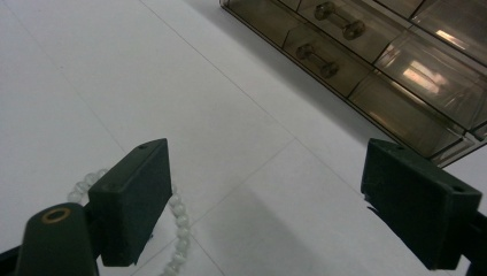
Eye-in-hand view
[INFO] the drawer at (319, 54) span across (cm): 3.0
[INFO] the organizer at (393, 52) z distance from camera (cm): 16.1
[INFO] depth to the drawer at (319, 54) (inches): 7.7
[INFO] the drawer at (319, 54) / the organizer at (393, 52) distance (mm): 52
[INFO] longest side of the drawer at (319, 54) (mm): 68
